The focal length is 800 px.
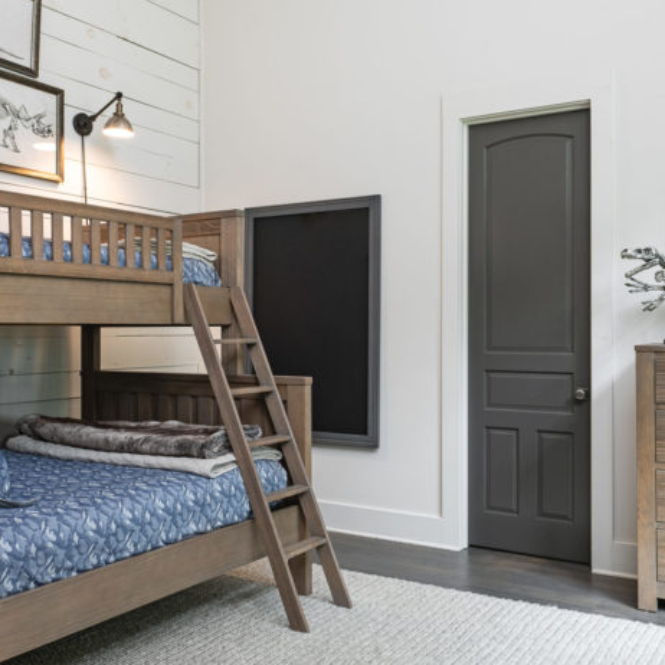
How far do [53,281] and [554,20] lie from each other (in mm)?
2543

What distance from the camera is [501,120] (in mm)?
3849

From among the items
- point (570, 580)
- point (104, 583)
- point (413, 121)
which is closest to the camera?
point (104, 583)

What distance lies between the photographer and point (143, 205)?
4.26m

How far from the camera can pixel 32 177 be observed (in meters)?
3.65

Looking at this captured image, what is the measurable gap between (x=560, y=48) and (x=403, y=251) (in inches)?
45.7

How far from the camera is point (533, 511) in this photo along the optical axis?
376 cm

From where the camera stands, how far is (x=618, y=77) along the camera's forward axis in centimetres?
352

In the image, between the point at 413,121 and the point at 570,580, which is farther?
the point at 413,121

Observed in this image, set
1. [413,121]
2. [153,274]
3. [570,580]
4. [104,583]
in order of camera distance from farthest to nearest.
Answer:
[413,121] → [570,580] → [153,274] → [104,583]

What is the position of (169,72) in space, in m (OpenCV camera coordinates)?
(-0.91, -1.44, 4.45)

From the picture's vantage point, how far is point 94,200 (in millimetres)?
3981

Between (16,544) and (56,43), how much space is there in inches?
104

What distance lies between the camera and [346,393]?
4190 millimetres

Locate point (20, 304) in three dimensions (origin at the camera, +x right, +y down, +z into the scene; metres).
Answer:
(-0.93, -0.08, 2.37)

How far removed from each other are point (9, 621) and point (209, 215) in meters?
1.85

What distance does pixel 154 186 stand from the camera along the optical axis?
14.2 feet

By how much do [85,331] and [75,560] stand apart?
1919mm

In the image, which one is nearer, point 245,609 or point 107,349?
point 245,609

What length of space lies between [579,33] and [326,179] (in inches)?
55.2

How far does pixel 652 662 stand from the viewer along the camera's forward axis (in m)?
2.48

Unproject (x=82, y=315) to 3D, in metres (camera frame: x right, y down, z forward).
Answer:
(-0.81, -0.05, 2.58)
